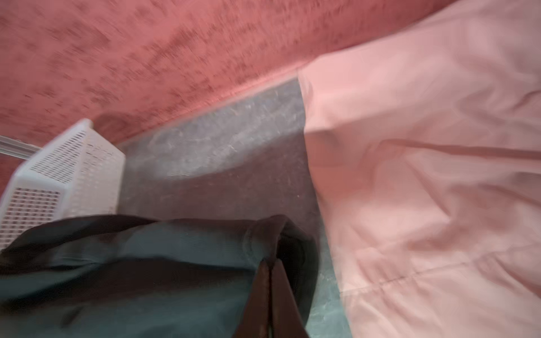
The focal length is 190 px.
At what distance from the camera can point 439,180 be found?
0.562 feet

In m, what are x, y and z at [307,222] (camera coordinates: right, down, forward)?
(0.053, 0.072, 0.249)

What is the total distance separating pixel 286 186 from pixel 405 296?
0.540 feet

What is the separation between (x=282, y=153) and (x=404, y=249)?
0.605 ft

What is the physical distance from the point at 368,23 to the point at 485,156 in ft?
0.776

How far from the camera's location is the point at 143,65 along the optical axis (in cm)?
34.2

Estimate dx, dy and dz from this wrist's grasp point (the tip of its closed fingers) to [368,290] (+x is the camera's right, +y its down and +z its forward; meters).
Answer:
(0.094, 0.058, 0.079)

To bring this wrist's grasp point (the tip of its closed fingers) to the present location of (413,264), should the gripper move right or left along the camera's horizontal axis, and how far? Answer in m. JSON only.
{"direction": "right", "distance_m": 0.126}

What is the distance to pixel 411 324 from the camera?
0.152 meters

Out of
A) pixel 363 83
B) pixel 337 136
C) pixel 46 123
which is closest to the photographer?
pixel 363 83

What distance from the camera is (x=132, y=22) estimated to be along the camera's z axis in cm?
27.7

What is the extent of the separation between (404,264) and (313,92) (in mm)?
198

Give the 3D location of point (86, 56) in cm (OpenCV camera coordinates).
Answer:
(-30.8, -17.1, 32.3)

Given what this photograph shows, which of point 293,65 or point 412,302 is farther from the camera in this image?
point 293,65

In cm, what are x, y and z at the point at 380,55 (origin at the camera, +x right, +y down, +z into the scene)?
(12.4, -11.1, 20.7)

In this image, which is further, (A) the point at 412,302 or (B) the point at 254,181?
(B) the point at 254,181

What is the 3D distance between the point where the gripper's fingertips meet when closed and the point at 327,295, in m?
0.164

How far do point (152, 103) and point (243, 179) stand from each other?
29.9 centimetres

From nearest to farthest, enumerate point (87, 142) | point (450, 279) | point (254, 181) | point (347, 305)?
point (450, 279)
point (347, 305)
point (254, 181)
point (87, 142)

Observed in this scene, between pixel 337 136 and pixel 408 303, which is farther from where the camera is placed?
pixel 337 136

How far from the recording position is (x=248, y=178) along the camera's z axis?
1.018 ft

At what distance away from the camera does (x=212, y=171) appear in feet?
1.146

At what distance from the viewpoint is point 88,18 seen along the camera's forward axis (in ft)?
0.883

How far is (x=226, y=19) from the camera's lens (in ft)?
0.914

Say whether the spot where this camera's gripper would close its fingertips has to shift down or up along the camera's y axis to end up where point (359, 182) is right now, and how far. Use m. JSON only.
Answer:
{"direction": "up", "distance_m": 0.031}

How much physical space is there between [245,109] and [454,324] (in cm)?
35.7

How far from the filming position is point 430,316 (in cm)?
14.8
